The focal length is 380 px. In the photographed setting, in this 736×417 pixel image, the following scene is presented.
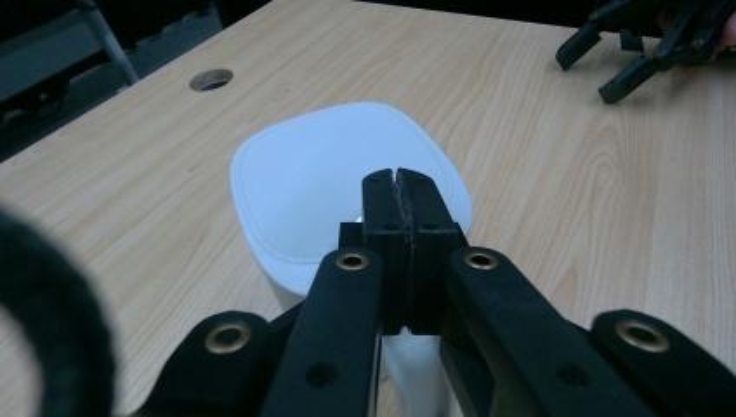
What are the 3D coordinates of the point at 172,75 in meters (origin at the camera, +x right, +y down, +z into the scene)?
(-0.232, -0.158, 0.444)

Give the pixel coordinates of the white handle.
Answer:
(408, 372)

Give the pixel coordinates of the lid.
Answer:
[322,183]

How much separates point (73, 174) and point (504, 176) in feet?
1.216

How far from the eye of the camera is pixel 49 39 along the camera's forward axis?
1.418m

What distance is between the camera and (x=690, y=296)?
21.2 cm

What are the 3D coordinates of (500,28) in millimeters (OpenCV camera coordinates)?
(163, -222, 461)

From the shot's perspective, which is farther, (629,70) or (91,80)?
(91,80)

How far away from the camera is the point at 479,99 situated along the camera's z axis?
0.360 meters

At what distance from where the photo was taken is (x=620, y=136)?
309mm

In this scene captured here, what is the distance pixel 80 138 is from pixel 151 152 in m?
0.093

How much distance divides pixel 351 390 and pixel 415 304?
41mm

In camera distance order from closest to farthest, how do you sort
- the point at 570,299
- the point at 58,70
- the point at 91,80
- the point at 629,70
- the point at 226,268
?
1. the point at 570,299
2. the point at 226,268
3. the point at 629,70
4. the point at 58,70
5. the point at 91,80

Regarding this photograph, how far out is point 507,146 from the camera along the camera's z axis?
1.023ft

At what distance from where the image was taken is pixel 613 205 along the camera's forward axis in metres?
0.260

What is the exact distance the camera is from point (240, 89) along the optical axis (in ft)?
1.341

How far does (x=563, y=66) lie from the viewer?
0.372 meters

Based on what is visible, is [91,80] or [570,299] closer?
[570,299]

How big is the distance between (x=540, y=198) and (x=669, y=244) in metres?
0.080
